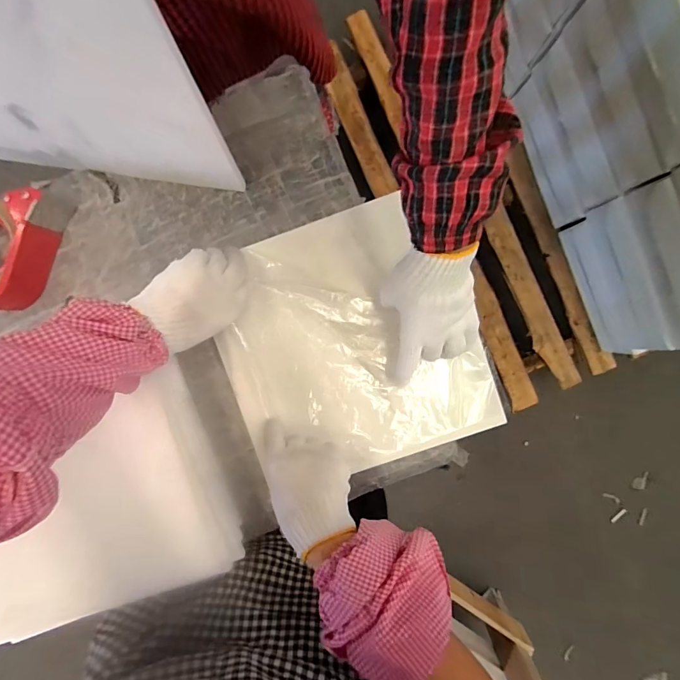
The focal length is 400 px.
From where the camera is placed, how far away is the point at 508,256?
3.301ft

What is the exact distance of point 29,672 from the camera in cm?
125.6

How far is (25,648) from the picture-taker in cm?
126.9

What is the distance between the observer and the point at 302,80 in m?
0.494

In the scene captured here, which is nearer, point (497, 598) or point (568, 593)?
point (497, 598)

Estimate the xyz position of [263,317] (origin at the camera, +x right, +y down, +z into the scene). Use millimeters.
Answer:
(-93, -26, 476)

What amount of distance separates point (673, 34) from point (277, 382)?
774 mm

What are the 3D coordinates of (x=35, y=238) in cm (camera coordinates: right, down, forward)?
(-34.7, -11.4, 45.4)

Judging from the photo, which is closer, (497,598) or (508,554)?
(497,598)

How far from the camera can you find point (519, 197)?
103.4 centimetres

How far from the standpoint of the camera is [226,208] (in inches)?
19.39

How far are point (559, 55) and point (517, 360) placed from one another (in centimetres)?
63.3

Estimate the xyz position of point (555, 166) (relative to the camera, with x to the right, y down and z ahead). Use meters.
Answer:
(0.497, -0.397, 0.951)

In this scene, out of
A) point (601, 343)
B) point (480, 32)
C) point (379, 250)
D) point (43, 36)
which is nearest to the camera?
point (480, 32)

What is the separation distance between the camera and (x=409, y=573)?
1.130 ft

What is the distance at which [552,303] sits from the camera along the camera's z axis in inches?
41.39

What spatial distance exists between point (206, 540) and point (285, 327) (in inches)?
10.14

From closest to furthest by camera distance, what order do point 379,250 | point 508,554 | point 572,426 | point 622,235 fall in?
point 379,250 → point 622,235 → point 572,426 → point 508,554

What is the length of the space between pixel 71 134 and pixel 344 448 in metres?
0.452

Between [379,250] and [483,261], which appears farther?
[483,261]

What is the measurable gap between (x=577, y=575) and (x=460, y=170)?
1427 millimetres

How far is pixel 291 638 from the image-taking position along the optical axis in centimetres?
45.8

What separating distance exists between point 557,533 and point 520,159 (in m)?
1.114
